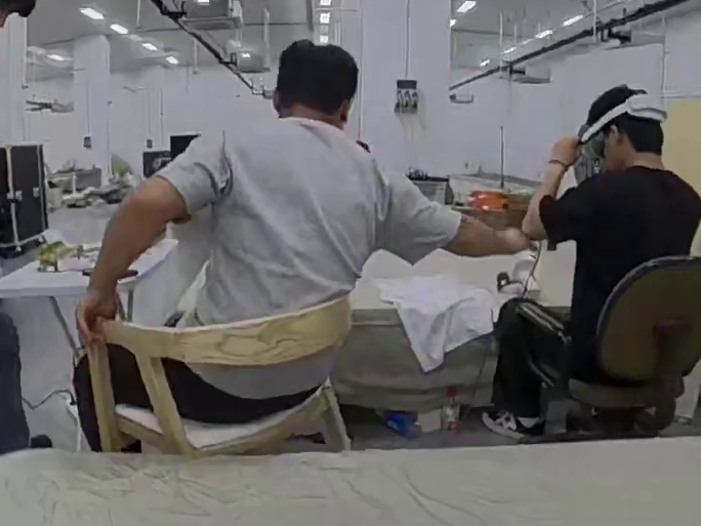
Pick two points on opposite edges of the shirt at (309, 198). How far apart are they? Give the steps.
Physical span ≈ 38.5 cm
Endpoints: (294, 116), (329, 301)
Span in the image = √((329 − 294)² + (301 − 116)²) = 188 px
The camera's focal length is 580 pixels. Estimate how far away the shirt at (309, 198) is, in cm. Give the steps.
Distance = focal length × physical span / span in the image = 580 × 38.5 / 188 = 118.8 cm
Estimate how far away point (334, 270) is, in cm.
119.4
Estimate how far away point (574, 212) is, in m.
1.512
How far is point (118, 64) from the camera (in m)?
6.924
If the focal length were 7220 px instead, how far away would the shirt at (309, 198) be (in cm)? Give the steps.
Distance = focal length × physical span / span in the image = 7220 × 38.5 / 188 = 1478.6 cm
